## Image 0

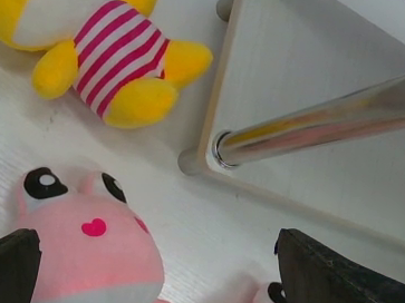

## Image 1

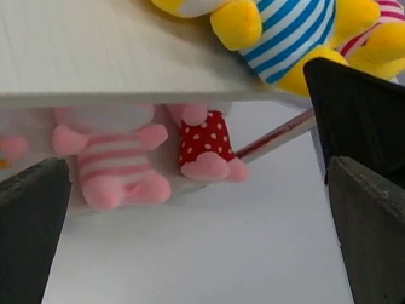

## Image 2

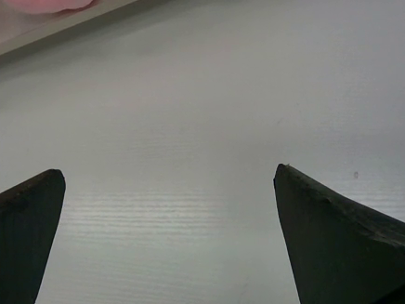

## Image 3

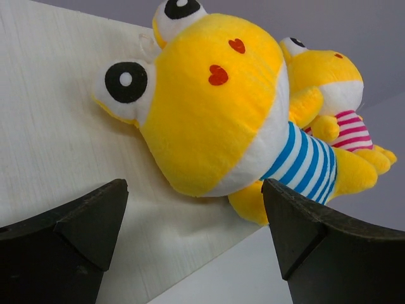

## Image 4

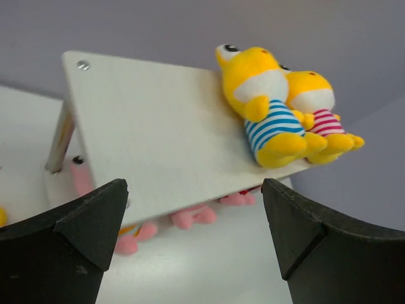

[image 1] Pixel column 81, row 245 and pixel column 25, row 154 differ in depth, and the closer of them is pixel column 25, row 154.
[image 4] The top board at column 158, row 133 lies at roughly 29 cm from the camera.
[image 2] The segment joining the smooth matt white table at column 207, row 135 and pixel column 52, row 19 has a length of 20 cm.
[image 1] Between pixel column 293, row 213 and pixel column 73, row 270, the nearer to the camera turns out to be pixel column 73, row 270.
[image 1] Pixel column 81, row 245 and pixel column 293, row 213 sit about 43 cm from each other.
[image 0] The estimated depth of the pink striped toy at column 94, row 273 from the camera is 25 cm.
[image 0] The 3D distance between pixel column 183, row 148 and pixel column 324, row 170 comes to 12 cm.
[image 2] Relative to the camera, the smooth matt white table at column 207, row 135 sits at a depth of 36 cm.
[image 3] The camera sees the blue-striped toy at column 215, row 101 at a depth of 13 cm.
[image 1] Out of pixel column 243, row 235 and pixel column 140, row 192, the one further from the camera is pixel column 243, row 235.
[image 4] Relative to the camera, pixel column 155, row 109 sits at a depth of 30 cm.
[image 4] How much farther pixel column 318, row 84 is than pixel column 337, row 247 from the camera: 36 cm.
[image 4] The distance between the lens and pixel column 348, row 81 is 68 cm.
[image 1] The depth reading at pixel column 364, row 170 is 13 cm.
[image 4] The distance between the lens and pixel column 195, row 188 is 28 cm.
